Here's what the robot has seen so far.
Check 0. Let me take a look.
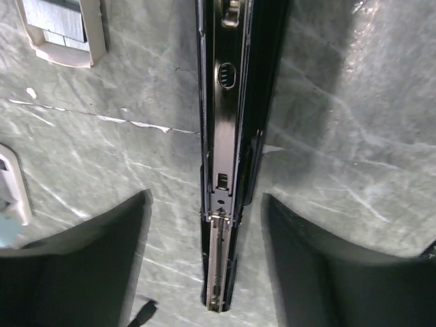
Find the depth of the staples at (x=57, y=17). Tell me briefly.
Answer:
About 113 mm.
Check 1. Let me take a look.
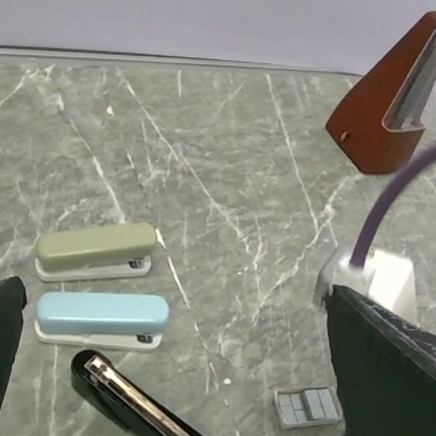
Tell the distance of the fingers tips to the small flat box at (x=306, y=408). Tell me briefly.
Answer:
That's about 349 mm.
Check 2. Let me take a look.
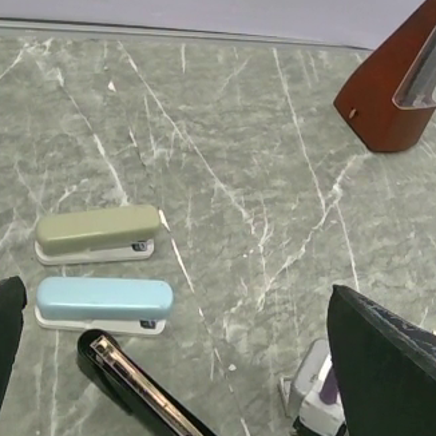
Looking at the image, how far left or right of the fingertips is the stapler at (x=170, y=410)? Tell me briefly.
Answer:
13 mm to the left to line up with the stapler at (x=170, y=410).
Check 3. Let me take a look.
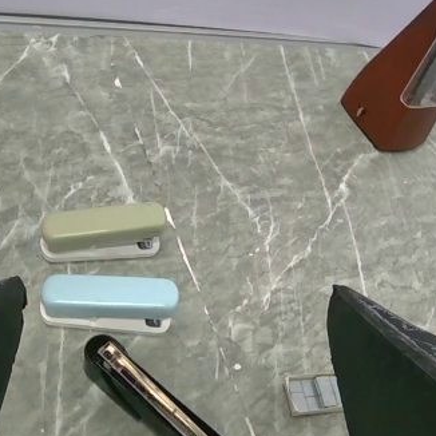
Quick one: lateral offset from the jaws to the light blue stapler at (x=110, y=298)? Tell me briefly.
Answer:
Probably 60 mm to the left.
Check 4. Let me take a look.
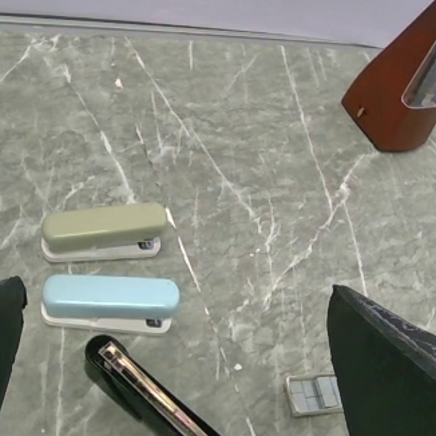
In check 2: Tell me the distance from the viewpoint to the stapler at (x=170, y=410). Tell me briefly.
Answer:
It's roughly 382 mm from the lens.
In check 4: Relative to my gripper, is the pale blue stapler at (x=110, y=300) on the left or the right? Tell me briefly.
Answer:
Going by the photo, left.
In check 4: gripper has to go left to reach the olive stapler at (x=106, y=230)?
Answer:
yes
